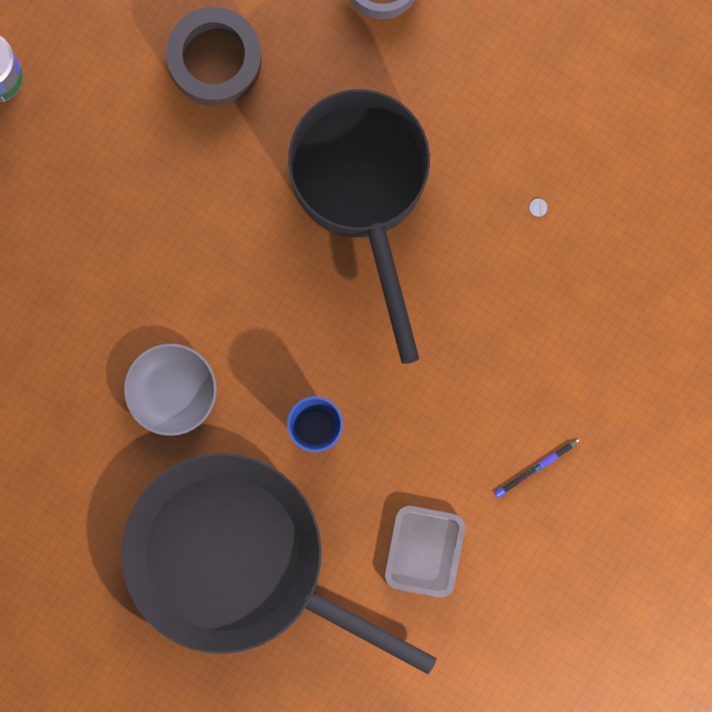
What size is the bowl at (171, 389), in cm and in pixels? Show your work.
True span ≈ 11.0 cm
Edges: (124, 389), (216, 389)
Apparent span = 216 − 124 = 92 px
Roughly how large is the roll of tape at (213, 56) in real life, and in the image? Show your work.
True span ≈ 12.1 cm
Edges: (213, 6), (213, 106)
Apparent span = 106 − 6 = 100 px
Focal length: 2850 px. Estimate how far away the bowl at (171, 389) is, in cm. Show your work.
Distance = focal length × true span ÷ apparent span = 2850 × 11.0 ÷ 92 = 340.8 cm
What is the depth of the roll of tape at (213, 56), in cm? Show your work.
Distance = focal length × true span ÷ apparent span = 2850 × 12.1 ÷ 100 = 344.9 cm
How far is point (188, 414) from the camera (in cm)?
346.1
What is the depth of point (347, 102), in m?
3.463
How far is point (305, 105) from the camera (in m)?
3.501
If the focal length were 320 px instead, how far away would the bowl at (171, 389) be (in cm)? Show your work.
Distance = focal length × true span ÷ apparent span = 320 × 11.0 ÷ 92 = 38.3 cm
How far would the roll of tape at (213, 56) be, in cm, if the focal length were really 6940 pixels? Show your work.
Distance = focal length × true span ÷ apparent span = 6940 × 12.1 ÷ 100 = 839.7 cm
